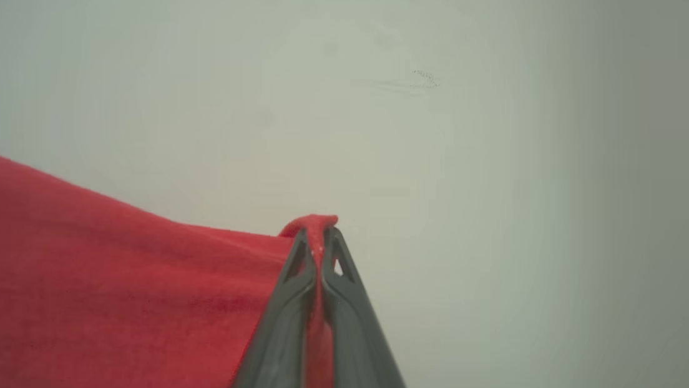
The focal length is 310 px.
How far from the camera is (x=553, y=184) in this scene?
313 millimetres

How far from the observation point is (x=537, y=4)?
0.355 m

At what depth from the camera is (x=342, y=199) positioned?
0.310 meters

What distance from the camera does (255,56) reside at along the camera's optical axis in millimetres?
337

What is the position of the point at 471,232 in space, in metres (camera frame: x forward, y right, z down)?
(0.305, 0.125, 0.038)

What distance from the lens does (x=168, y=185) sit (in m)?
0.310

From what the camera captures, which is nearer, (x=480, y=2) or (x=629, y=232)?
(x=629, y=232)

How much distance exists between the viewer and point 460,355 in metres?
0.284

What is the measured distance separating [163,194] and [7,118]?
0.205m

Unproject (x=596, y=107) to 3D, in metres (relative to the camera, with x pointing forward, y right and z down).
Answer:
(0.335, 0.264, -0.090)

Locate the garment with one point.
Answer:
(87,292)

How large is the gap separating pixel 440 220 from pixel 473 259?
49 millimetres

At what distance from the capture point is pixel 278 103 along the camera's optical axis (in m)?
0.327

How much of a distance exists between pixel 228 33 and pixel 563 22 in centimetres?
36.4

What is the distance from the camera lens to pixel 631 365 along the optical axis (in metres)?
0.284

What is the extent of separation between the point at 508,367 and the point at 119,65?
0.509 metres
